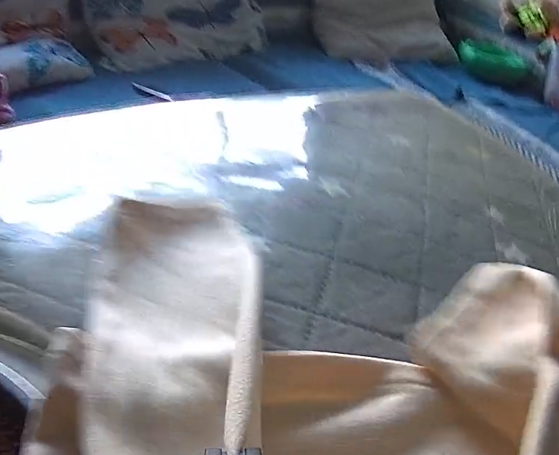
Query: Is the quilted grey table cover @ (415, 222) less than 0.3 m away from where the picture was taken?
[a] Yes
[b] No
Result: [b]
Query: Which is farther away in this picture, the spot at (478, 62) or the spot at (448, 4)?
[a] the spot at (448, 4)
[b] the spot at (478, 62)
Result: [a]
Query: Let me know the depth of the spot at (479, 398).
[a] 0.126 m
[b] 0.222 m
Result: [b]
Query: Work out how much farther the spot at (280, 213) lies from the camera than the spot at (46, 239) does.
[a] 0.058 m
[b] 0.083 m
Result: [a]
